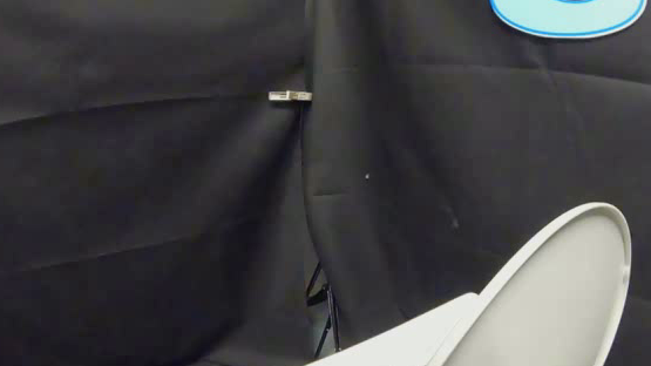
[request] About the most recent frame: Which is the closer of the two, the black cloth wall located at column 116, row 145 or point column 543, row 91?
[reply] Point column 543, row 91
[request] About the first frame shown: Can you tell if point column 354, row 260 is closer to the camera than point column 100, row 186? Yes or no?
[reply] No
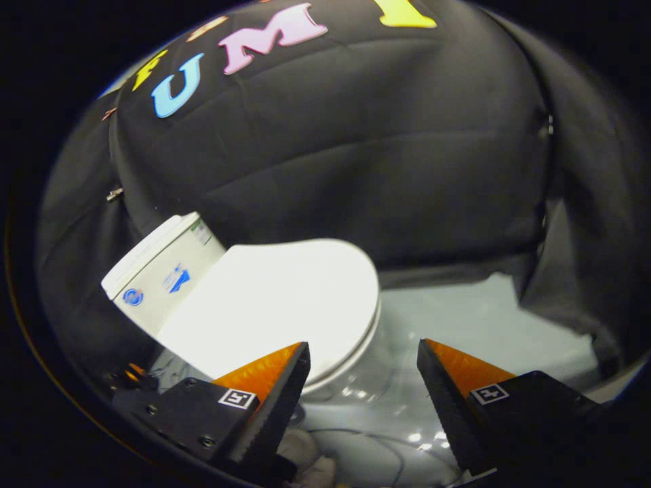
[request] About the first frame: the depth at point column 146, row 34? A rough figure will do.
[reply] 775 mm
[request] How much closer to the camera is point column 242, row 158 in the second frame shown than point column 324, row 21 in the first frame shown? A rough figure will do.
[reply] 351 mm
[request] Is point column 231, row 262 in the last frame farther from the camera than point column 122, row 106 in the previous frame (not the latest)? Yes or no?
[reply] No
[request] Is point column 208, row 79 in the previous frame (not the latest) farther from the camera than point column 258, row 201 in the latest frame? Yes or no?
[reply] Yes
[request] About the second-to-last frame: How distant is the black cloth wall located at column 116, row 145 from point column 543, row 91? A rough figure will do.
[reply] 910 mm
